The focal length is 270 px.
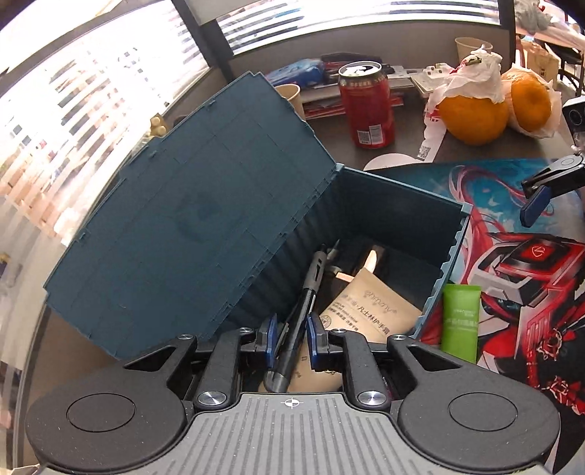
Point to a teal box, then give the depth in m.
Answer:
(402,205), 0.197 m

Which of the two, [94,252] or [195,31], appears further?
[195,31]

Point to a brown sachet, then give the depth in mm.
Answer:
(366, 307), 183 mm

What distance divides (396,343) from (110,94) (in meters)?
0.44

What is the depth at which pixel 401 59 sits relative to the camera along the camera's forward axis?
0.42 meters

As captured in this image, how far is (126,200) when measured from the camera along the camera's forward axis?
0.442 feet

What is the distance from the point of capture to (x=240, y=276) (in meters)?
0.18

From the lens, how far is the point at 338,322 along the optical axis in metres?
0.18

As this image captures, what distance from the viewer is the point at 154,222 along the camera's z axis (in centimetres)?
14.5

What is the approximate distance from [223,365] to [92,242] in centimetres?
11.4

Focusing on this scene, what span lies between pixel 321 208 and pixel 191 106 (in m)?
0.39

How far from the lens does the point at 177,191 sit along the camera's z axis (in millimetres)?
151

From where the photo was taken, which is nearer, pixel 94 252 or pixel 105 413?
pixel 105 413

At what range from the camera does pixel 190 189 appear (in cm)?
15.5

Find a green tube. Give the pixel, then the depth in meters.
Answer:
(460, 322), 0.193 meters

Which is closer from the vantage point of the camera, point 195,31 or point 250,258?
point 250,258

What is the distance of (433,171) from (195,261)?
0.29 m

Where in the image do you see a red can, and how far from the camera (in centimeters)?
(366,106), 29.7 centimeters

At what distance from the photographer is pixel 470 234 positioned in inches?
9.53

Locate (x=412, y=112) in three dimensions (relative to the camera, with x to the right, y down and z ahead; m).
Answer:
(0.197, -0.233, 0.380)

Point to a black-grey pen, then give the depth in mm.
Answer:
(311, 285), 213 mm

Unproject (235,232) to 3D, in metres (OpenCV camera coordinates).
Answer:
(-0.037, -0.013, 0.173)

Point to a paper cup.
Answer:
(291, 97)
